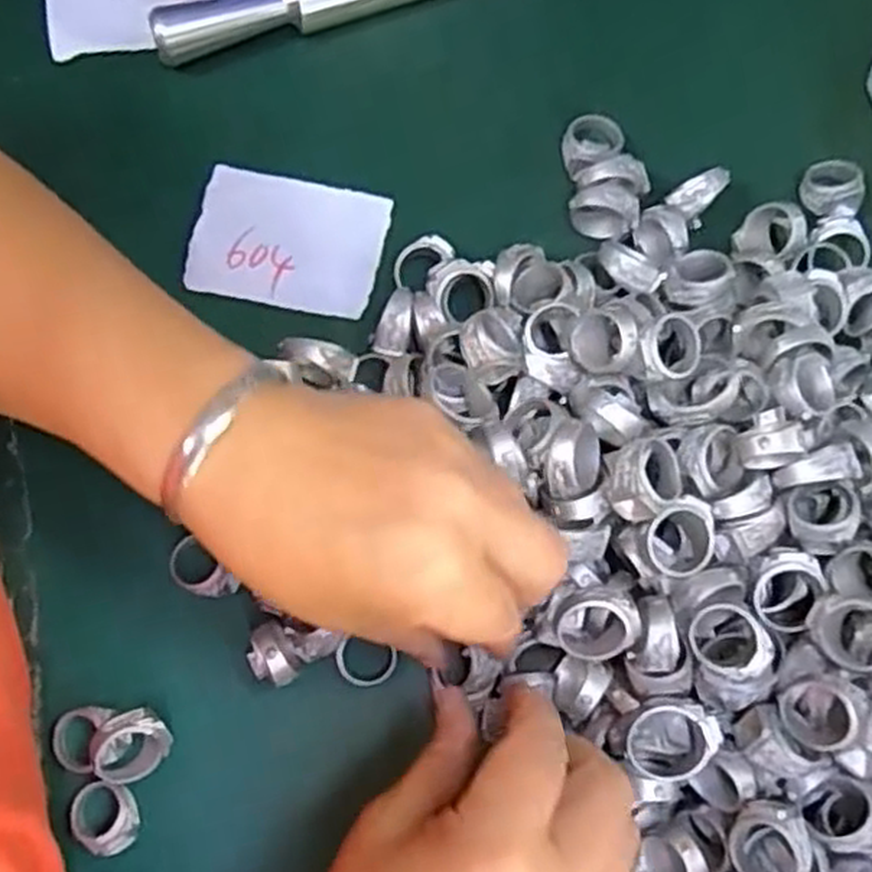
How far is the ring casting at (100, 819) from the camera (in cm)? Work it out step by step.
Endpoints: (102, 781), (102, 858)
True size: about 2.8 cm
Size in pixels = 858 - 781 = 77 px
Focal length: about 890 px
Distance = focal length * true size / size in pixels = 890 * 2.8 / 77 = 32.4 cm
